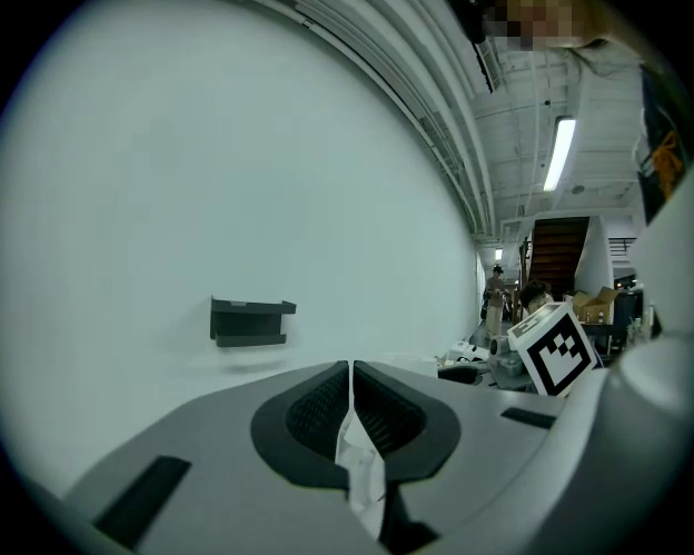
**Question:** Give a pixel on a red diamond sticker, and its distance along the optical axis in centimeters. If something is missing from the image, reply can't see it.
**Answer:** can't see it

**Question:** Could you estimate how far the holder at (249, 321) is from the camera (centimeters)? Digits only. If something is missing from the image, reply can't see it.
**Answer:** 35.5

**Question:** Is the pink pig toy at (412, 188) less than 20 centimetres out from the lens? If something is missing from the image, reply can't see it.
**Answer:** can't see it

